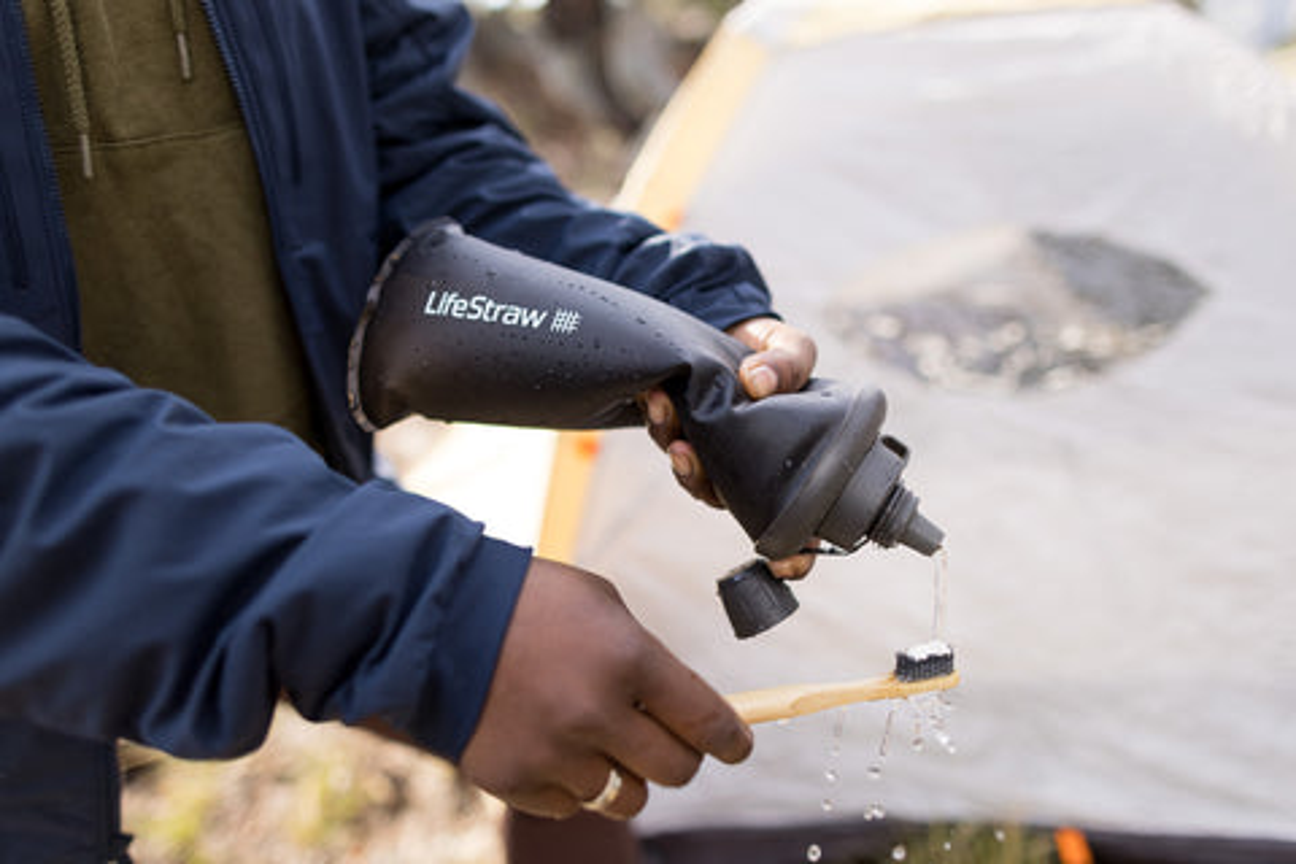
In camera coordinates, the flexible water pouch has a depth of 32.3 in.
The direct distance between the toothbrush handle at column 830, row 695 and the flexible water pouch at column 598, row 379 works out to 7.3 in.
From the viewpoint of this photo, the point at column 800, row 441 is 30.8 in away.
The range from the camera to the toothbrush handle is 32.6 in.
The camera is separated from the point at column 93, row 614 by 25.9 in.
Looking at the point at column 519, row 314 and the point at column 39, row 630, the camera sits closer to the point at column 39, row 630.
